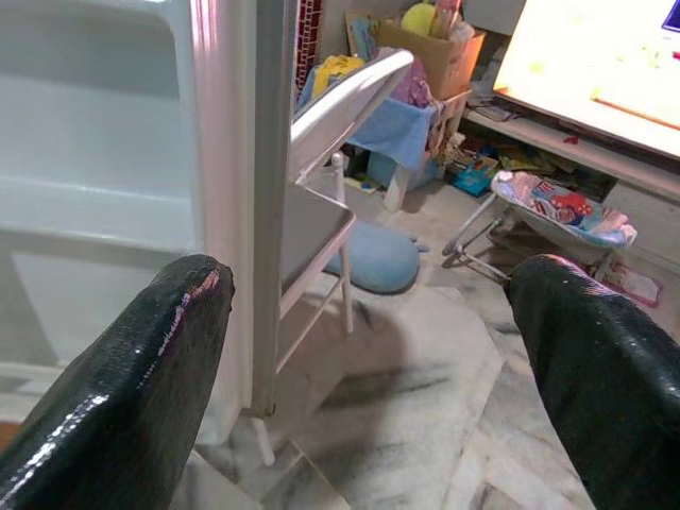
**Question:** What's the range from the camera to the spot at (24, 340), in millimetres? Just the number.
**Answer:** 599

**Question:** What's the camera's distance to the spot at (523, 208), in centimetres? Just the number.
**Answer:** 118.6

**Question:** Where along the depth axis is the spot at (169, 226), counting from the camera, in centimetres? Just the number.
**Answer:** 41.9

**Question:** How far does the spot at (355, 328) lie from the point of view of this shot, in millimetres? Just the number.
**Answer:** 1188

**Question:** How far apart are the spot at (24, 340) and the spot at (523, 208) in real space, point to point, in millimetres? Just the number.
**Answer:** 1143

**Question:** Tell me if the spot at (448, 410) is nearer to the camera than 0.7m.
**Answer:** No.

